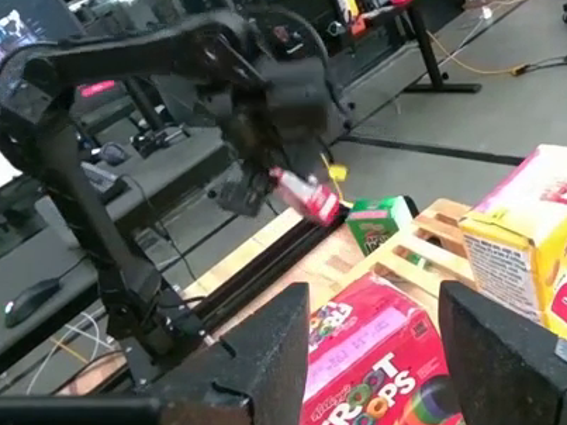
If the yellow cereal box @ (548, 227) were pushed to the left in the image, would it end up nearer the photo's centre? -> yes
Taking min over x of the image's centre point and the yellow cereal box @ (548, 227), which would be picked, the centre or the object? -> the centre
